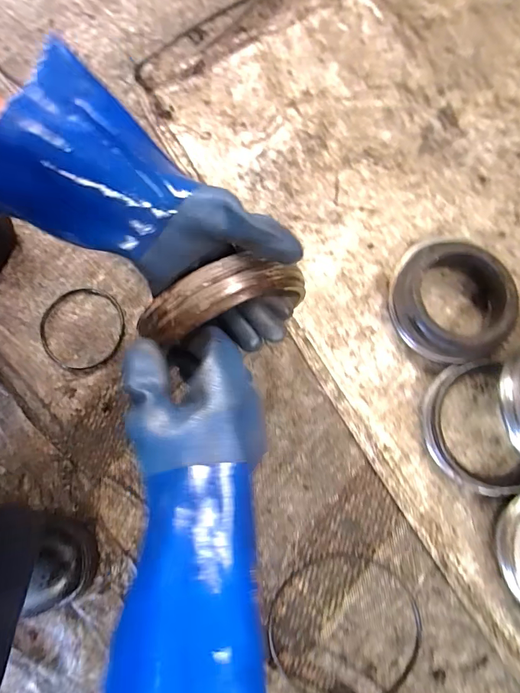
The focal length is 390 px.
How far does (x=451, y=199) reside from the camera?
548mm

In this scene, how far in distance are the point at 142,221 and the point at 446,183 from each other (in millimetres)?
473

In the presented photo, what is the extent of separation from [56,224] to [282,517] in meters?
0.400

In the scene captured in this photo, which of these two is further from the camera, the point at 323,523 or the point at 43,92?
the point at 323,523

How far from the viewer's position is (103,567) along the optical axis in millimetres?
473

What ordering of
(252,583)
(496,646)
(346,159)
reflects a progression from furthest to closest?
(346,159) → (496,646) → (252,583)

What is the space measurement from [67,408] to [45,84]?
38.4 cm

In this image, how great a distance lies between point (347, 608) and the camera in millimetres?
466

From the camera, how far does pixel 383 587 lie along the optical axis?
1.537ft

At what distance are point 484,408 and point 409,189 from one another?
0.318 m

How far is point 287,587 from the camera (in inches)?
18.44

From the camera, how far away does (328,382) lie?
504 mm

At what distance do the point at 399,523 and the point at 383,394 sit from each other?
0.154 m

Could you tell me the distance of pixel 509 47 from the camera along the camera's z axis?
23.08 inches

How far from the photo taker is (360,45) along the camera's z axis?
1.923ft

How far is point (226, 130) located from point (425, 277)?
14.00 inches

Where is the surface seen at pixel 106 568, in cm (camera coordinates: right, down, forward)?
(-18.2, 26.3, 47.3)

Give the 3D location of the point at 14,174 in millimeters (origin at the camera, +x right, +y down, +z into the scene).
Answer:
(-152, -107, 243)

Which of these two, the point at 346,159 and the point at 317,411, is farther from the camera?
the point at 346,159

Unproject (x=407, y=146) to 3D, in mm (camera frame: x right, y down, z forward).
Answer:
(214, -291, 565)

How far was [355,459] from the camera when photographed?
0.495 metres

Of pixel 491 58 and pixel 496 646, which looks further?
pixel 491 58

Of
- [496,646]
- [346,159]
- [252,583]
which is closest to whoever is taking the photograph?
[252,583]
